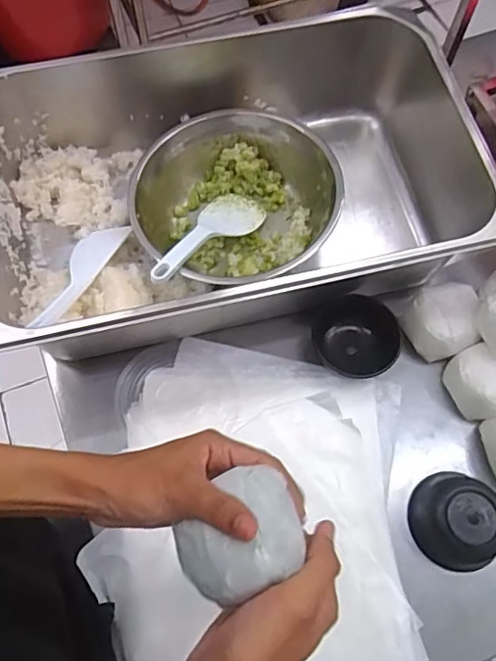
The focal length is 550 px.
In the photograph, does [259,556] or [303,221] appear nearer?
[259,556]

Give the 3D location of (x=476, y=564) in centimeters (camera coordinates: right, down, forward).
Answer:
(22.3, 22.8, 54.3)

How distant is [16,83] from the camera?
58.8cm

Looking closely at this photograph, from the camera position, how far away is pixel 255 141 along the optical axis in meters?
0.670

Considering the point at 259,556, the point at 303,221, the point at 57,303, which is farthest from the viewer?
the point at 303,221

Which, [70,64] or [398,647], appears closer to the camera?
[398,647]

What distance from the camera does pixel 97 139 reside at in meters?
0.683

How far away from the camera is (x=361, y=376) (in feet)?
1.966

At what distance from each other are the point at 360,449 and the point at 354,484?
3.5 cm

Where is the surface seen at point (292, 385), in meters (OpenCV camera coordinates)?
(0.049, 0.060, 0.607)

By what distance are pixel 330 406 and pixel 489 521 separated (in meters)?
0.182

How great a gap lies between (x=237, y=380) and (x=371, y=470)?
0.168 m

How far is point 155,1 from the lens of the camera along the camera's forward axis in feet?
6.031

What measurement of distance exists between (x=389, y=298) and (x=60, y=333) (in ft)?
1.222

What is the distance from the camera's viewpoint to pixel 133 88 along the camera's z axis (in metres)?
0.642

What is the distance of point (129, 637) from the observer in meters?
0.514

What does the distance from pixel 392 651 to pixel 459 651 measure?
0.208 ft

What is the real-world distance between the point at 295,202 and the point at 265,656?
0.503 meters

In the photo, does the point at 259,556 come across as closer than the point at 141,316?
Yes

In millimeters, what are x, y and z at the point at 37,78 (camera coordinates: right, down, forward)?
(-229, -274, 590)

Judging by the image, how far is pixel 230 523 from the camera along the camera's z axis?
32.0 cm

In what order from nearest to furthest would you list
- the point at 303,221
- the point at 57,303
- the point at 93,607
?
the point at 93,607
the point at 57,303
the point at 303,221

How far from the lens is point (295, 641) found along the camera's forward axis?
0.312 meters
